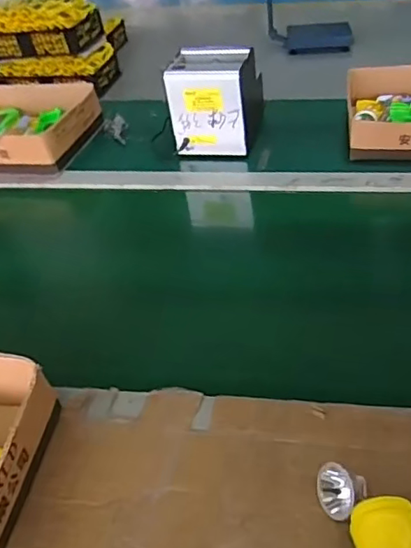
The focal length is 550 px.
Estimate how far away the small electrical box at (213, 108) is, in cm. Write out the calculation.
Edge pixels: (213, 46), (213, 157)
Real span: about 19.1 cm
Apparent span = 157 - 46 = 111 px
Depth = focal length * real span / apparent span = 550 * 19.1 / 111 = 94.6 cm
